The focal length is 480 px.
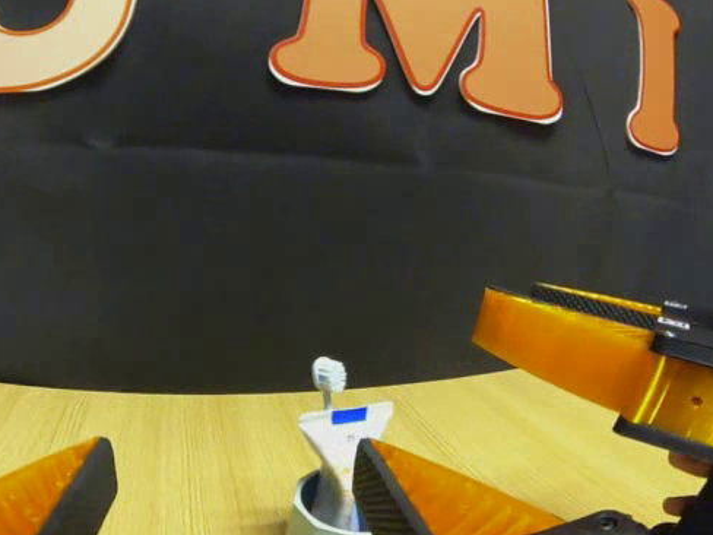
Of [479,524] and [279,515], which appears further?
[279,515]

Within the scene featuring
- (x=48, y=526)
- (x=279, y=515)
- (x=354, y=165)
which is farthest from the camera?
(x=354, y=165)

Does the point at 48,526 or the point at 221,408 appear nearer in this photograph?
the point at 48,526

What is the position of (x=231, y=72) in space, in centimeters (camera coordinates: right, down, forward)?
(-12.1, -23.3, 43.9)

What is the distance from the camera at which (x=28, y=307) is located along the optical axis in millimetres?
448

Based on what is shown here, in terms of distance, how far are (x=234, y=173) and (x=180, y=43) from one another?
17.2 cm

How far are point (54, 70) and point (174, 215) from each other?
0.230 metres

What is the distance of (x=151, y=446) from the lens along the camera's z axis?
0.426 meters

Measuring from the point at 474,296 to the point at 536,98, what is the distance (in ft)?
1.001

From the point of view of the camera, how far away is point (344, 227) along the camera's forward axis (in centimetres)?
53.3

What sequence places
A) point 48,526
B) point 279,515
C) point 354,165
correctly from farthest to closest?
point 354,165 > point 279,515 > point 48,526

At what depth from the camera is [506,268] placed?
0.626 m

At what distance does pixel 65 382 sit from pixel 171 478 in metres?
0.233

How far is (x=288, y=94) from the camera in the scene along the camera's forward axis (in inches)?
18.32

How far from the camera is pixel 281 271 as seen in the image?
0.528 meters

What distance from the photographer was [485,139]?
1.818 ft

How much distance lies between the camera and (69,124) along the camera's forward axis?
401 millimetres

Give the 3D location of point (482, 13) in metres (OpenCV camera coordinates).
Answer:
(0.183, -0.346, 0.495)

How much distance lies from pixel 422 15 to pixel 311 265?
0.363m

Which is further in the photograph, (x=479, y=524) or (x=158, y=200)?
(x=158, y=200)

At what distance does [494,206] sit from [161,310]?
17.22 inches

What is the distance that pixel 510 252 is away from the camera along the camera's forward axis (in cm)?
62.0

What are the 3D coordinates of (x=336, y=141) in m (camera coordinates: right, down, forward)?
(-0.017, -0.157, 0.498)
